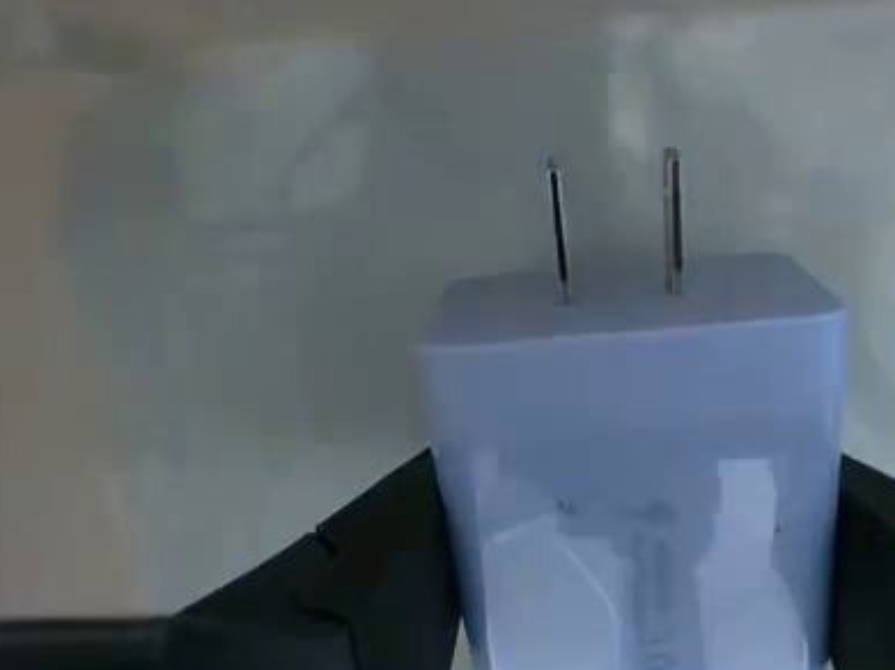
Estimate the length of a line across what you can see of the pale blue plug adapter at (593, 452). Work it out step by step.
Real span ≈ 4.3 cm
Edge pixels: (437, 462), (840, 437)
Span in the image = √((840 - 437)² + (462 - 437)²) = 404 px
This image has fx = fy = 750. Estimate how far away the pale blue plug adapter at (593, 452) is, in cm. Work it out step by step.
Distance = focal length · real span / span in the image = 750 · 4.3 / 404 = 8.0 cm
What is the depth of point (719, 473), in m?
0.079
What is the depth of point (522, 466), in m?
0.079
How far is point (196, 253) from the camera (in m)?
0.110
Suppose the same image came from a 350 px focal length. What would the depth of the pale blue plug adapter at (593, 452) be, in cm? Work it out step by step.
Distance = focal length · real span / span in the image = 350 · 4.3 / 404 = 3.7 cm
